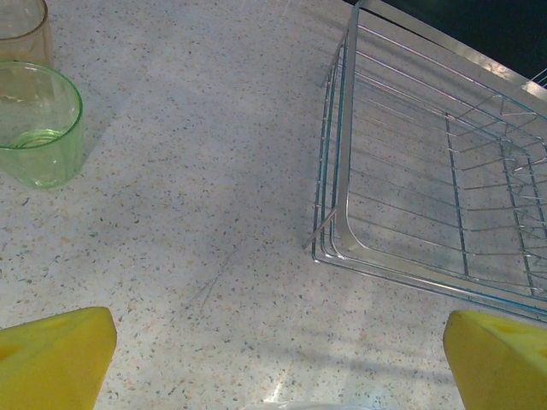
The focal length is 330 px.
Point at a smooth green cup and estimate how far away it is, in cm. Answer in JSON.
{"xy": [38, 128], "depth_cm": 28.8}
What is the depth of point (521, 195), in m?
0.522
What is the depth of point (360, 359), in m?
0.317
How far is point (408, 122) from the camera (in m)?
0.492
